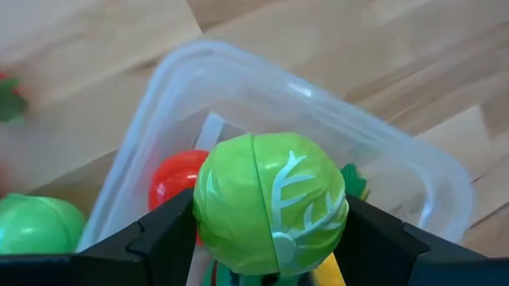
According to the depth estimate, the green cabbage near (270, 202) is 8 cm from the camera.
